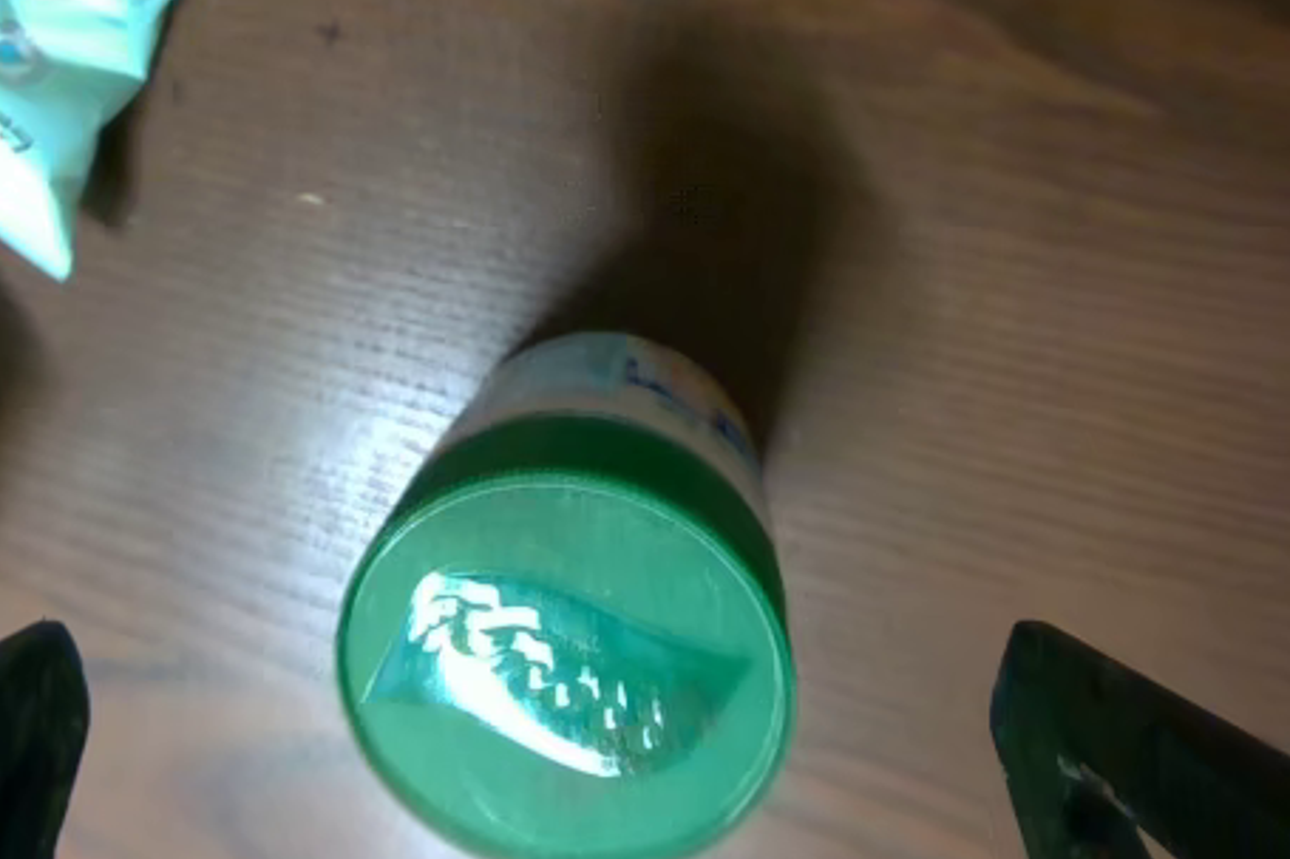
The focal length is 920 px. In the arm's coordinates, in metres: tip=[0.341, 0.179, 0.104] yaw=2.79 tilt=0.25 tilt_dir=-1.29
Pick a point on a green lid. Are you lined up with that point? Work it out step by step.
Green lid: pixel (565, 661)
Going straight down, the gripper lands at: (559, 586)
Error right in the picture ≈ 0.001 m
Error up in the picture ≈ -0.011 m
Picture right, in the arm's axes = (cos(yaw), sin(yaw)) = (cos(2.79), sin(2.79)) = (-0.939, 0.344)
Picture up, in the arm's axes = (-sin(yaw), cos(yaw)) = (-0.344, -0.939)
Move = error right × picture right + error up × picture up = 0.001 × (-0.939, 0.344) + (-0.011) × (-0.344, -0.939) = (0.003, 0.011) m
New position = tip + move = (0.341, 0.179) + (0.003, 0.011) = (0.344, 0.190) m
Length of the move = √(0.003² + 0.011²) = 0.011 m
Lined up (within 0.02 m)? 0.011 < 0.02, so yes
